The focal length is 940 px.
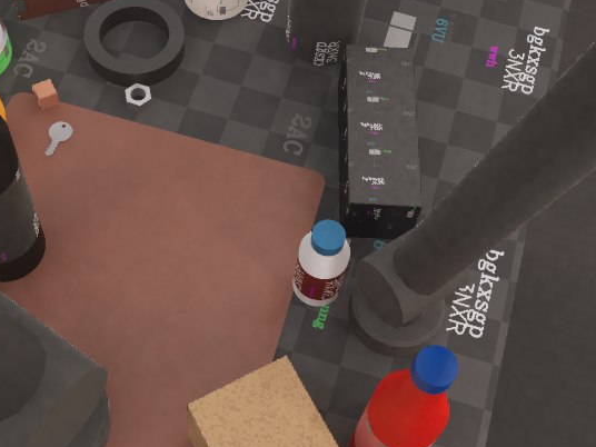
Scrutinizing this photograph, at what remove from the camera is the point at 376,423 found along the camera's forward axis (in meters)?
0.717

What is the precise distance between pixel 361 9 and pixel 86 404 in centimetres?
50.3

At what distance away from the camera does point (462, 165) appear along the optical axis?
3.278ft

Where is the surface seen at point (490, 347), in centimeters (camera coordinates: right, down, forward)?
(18.5, 11.9, 90.2)

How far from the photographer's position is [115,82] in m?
1.008

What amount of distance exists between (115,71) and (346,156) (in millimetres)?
268

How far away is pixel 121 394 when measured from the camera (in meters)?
0.848

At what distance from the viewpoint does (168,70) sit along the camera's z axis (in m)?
1.011

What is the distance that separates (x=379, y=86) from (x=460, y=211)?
33.3cm

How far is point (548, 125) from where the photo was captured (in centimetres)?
52.0

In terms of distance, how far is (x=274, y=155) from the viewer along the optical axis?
0.985 m

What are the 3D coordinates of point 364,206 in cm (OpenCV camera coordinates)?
(6.3, -1.6, 88.9)

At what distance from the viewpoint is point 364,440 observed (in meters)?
0.768

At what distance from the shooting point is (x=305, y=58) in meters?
1.035

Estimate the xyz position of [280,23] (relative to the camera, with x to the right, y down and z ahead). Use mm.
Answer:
(-20, -227, 1069)
